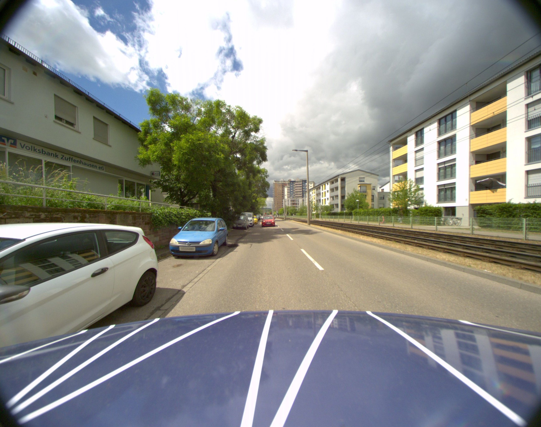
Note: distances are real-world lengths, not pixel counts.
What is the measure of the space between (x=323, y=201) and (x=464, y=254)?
6802 cm

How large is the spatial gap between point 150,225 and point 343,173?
58786mm

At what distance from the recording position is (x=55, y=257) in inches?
87.3

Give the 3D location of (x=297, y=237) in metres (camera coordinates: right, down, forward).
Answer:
(1.72, 1.46, 12.62)

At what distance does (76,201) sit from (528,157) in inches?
1124

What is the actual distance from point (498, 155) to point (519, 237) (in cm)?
1429

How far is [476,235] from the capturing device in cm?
1232

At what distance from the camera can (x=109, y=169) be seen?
510 inches

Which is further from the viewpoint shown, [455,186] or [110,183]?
[455,186]

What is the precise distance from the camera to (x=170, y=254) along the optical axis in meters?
6.53

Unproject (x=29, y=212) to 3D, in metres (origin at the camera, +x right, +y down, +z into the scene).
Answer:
(-5.05, -0.06, 3.96)

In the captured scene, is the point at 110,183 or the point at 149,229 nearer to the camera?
the point at 149,229

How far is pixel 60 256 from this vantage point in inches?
88.2

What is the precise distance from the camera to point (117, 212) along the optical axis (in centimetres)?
630

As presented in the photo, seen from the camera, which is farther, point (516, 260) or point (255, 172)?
point (255, 172)

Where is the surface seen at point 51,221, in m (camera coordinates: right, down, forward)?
(-4.73, 0.13, 4.08)

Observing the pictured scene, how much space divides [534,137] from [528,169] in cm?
252

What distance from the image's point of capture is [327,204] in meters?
62.5

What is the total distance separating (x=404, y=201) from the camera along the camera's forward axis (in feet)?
79.8

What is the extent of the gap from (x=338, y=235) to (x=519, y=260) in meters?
7.21

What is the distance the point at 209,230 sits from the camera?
877 centimetres

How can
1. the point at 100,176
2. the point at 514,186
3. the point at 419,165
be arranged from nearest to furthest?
the point at 100,176 → the point at 514,186 → the point at 419,165

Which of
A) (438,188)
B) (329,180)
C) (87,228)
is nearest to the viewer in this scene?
(87,228)
